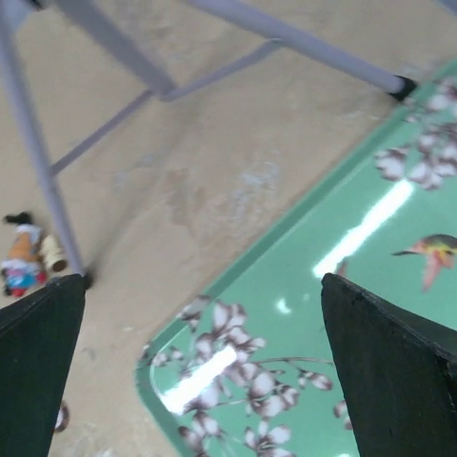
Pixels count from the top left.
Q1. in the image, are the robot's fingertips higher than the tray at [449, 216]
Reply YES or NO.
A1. NO

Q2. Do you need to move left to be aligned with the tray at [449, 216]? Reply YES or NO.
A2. NO

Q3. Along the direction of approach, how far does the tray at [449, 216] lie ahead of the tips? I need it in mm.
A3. 162

